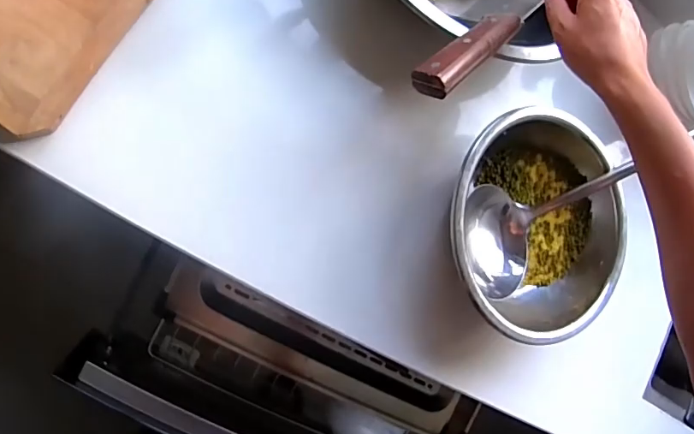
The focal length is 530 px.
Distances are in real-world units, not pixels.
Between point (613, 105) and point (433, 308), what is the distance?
0.859 ft

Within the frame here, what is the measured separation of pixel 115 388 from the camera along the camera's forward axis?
1.678 ft

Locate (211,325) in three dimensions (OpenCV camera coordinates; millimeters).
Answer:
(-164, 133, 621)

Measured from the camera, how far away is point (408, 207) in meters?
0.51

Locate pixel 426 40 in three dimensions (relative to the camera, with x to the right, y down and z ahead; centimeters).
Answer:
(8.7, -18.4, 53.0)

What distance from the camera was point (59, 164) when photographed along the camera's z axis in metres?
0.40

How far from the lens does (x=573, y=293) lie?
1.699 ft

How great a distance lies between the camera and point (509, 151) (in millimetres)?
533

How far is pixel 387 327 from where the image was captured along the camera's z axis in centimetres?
49.1

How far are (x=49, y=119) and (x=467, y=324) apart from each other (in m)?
0.44

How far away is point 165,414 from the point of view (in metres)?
0.53

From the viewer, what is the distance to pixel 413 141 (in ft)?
1.72

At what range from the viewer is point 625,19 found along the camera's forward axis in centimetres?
35.9

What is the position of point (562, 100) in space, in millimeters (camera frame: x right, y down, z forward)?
(326, -173, 734)
